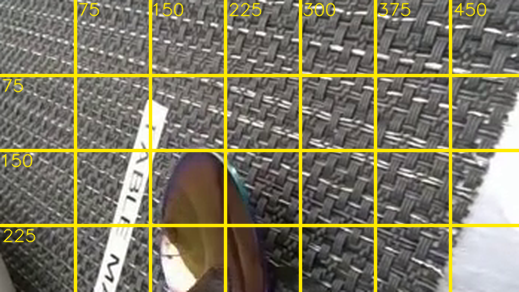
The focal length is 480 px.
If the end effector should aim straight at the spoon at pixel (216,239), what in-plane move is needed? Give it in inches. left 0.3 and up 0.4
